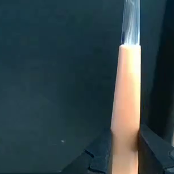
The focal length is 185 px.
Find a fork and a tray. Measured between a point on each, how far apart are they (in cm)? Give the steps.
Fork: pixel (128, 85), depth ≈ 9.6 cm
Tray: pixel (23, 85), depth ≈ 17.2 cm
Gap across the image ≈ 9.0 cm
Depth gap = 17.2 - 9.6 = 7.6 cm
Distance = √(gap across the image² + depth gap²) = √(9.0² + 7.6²) = 11.8 cm
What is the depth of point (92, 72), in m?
0.170
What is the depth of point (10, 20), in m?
0.163
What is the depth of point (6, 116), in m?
0.178
